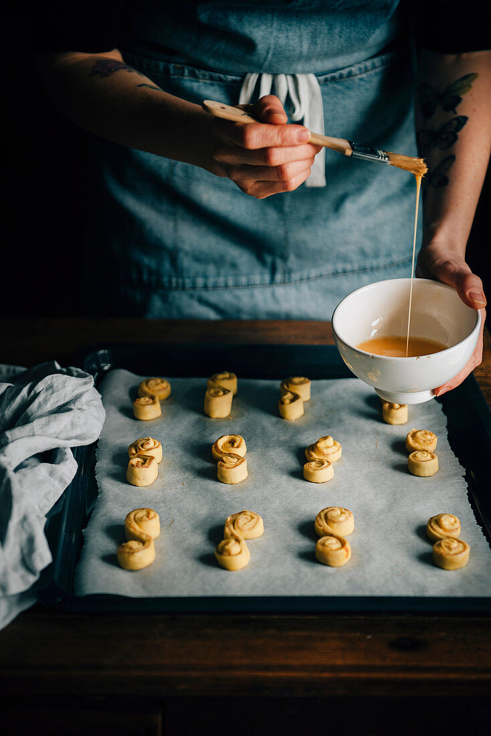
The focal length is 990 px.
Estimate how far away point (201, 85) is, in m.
1.130
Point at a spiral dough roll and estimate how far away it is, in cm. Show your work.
Location: (139, 539)
Endpoints: (131, 569), (147, 508)
Size in the image = √((147 - 131)² + (569 - 508)²) = 63 px
True size ≈ 5.5 cm
Distance from the camera = focal length · true size / size in the image = 990 · 5.5 / 63 = 86.4 cm
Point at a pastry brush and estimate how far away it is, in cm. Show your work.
Location: (328, 141)
Endpoints: (203, 104), (425, 170)
Size in the image = √((425 - 203)² + (170 - 104)²) = 232 px
True size ≈ 21.3 cm
Distance from the camera = focal length · true size / size in the image = 990 · 21.3 / 232 = 90.9 cm
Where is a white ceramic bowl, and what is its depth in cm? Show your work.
Location: (393, 319)
Endpoints: (334, 331), (476, 340)
Size in the image = √((476 - 334)² + (340 - 331)²) = 142 px
True size ≈ 13.6 cm
Distance from the camera = focal length · true size / size in the image = 990 · 13.6 / 142 = 94.8 cm
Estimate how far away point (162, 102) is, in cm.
100.6
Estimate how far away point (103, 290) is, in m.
1.284
